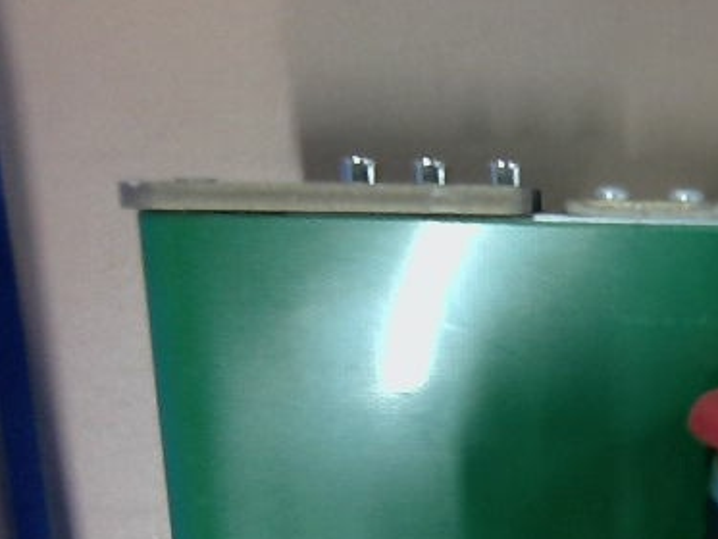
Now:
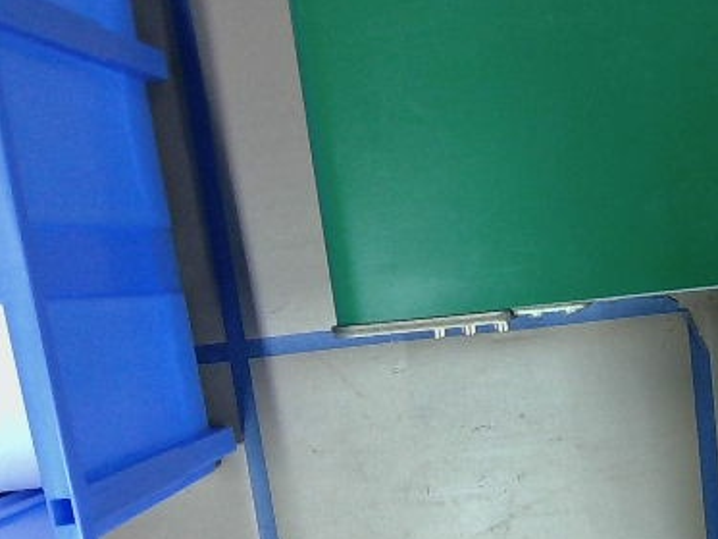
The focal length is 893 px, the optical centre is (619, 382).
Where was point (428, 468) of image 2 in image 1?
out of view
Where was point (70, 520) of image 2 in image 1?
out of view
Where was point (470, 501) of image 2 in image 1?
out of view
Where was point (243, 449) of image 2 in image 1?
out of view
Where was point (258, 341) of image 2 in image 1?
out of view
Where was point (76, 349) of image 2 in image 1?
out of view
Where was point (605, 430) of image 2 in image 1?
out of view
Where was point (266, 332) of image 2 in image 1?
out of view
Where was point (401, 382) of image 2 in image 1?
out of view
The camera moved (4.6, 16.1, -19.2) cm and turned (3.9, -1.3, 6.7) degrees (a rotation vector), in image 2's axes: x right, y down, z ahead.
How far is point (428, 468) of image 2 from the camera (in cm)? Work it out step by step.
Same point in image 1: out of view, so can't triangulate
Depth by eye ≈ 47.0 cm
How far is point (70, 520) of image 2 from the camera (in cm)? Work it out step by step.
Same point in image 1: out of view, so can't triangulate
Depth by eye ≈ 33.7 cm
